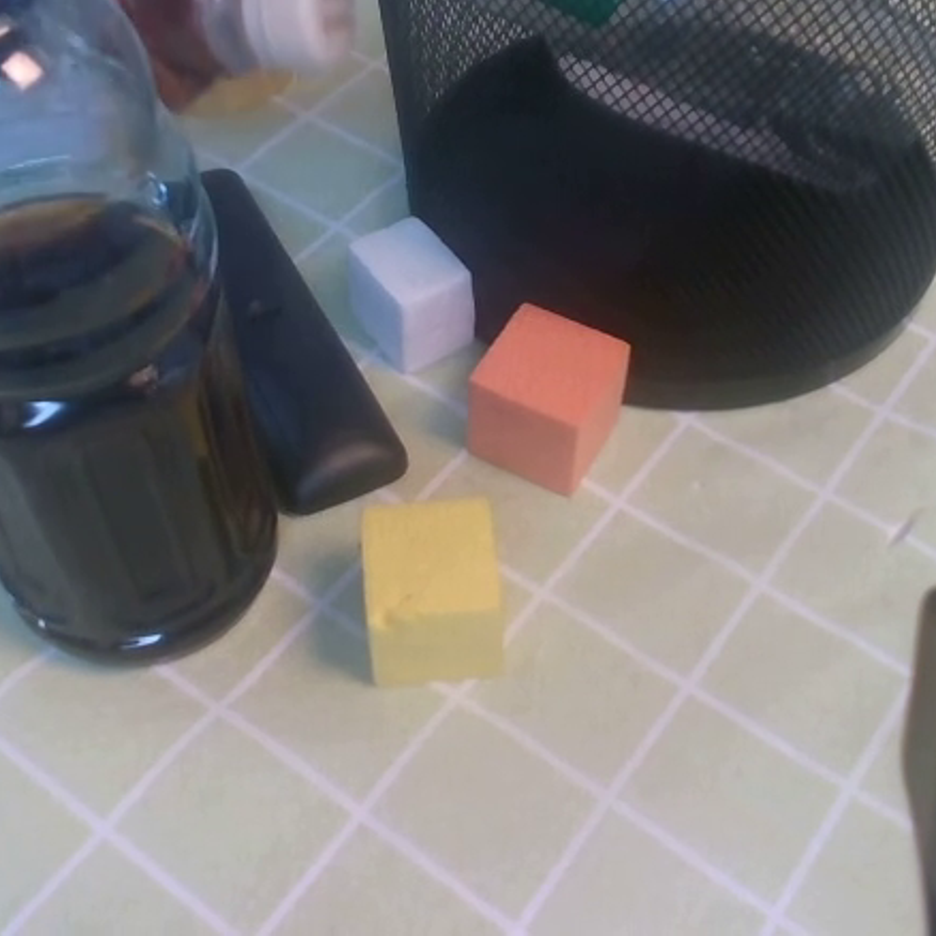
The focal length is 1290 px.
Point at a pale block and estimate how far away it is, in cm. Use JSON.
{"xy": [411, 289], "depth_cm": 38.4}
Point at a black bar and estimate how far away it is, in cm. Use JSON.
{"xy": [289, 370], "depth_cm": 38.2}
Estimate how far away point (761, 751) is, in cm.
33.5
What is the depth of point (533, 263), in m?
0.377
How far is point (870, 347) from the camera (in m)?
0.412
